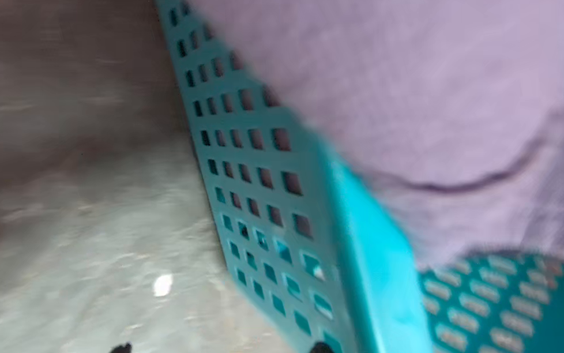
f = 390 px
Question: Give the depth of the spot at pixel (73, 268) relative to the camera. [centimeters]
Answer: around 12.9 cm

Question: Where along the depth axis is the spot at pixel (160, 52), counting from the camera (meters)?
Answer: around 0.152 m

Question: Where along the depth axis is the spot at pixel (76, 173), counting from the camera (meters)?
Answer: around 0.129 m

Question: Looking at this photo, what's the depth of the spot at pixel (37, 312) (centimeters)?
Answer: around 12.1 cm

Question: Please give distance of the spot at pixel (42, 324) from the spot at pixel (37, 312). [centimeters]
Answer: around 0.4 cm

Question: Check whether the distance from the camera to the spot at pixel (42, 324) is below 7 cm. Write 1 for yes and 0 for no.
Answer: 0

